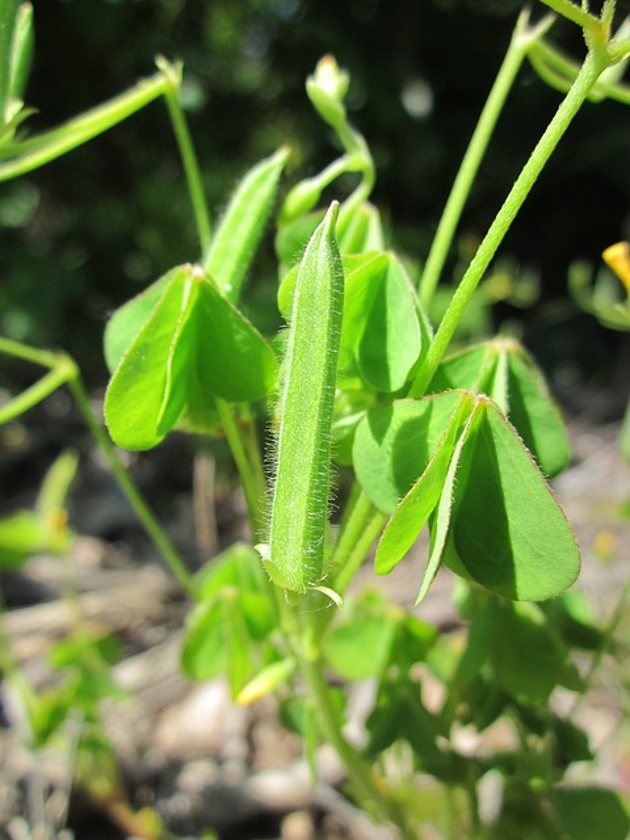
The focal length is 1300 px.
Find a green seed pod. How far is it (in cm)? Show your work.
Pixel: (307, 418)
Endpoints: (292, 588), (331, 205)
Apparent span = √((331 - 292)² + (588 - 205)²) = 385 px
True span ≈ 1.7 cm
Distance from the camera = focal length · true span / apparent span = 1300 · 1.7 / 385 = 5.7 cm
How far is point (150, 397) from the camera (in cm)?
6.9
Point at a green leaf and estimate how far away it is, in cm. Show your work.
Pixel: (484, 511)
Endpoints: (366, 421), (558, 592)
Apparent span = √((558 - 366)² + (592 - 421)²) = 257 px
True span ≈ 1.2 cm
Distance from the camera = focal length · true span / apparent span = 1300 · 1.2 / 257 = 6.1 cm
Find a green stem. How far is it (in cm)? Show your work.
Pixel: (508, 214)
Endpoints: (411, 395), (600, 49)
Apparent span = √((600 - 411)² + (395 - 49)²) = 394 px
True span ≈ 1.7 cm
Distance from the camera = focal length · true span / apparent span = 1300 · 1.7 / 394 = 5.6 cm
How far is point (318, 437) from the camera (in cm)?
5.9
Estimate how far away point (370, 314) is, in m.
0.069
